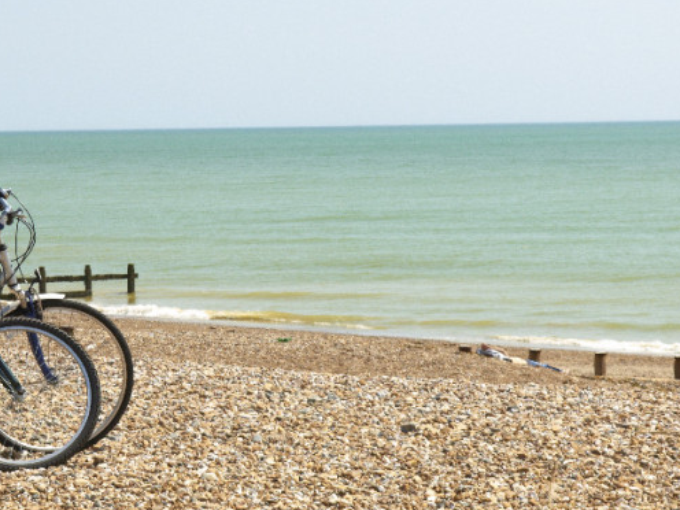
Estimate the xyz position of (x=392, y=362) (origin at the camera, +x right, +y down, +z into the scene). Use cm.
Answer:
(71, 146, 1724)

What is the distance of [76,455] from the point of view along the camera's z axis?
7.23 m

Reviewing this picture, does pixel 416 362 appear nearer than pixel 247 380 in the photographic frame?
No

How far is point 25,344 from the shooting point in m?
6.97

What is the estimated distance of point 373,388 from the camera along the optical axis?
33.1 ft

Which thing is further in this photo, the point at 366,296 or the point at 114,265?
the point at 114,265

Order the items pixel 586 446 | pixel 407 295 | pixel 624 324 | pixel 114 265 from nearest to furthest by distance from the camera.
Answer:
pixel 586 446
pixel 624 324
pixel 407 295
pixel 114 265

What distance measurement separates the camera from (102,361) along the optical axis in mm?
7456

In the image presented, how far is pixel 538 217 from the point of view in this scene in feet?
179

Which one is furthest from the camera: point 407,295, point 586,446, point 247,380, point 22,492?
point 407,295

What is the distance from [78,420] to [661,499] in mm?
3256

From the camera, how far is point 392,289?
2958 cm

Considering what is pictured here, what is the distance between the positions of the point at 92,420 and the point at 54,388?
281mm

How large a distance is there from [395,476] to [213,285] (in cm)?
2401

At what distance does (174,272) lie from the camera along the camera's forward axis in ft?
111

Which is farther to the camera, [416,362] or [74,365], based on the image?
[416,362]

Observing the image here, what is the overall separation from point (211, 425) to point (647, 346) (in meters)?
14.0

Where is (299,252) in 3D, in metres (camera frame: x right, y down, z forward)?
(-1.25, -0.06, 38.84)

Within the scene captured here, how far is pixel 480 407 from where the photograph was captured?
363 inches

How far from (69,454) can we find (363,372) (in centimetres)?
945

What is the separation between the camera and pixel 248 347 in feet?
60.8

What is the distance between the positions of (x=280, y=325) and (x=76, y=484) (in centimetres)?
1662

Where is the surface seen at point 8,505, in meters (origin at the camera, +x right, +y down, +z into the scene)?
(-1.65, 1.25, 6.20)
